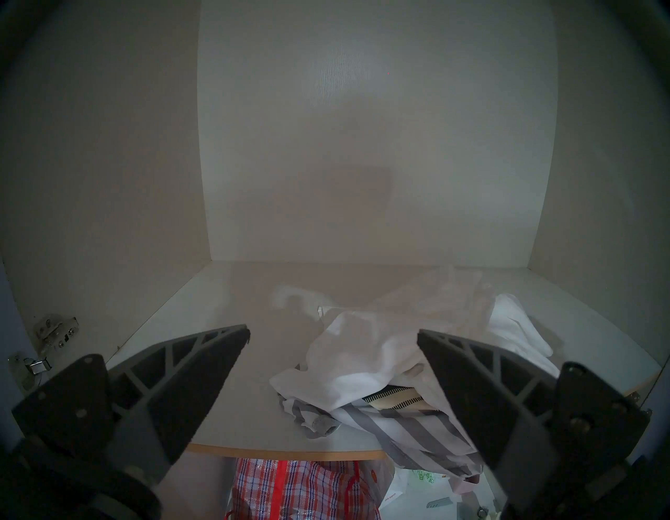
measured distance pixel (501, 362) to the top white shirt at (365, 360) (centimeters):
22.7
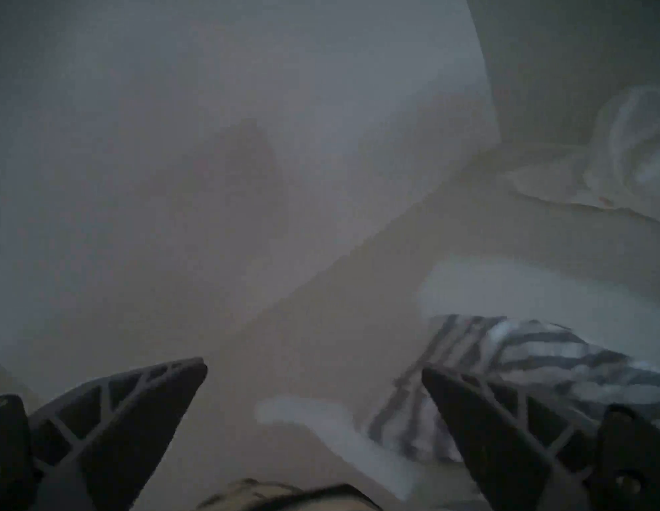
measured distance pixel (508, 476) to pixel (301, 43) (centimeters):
51.5
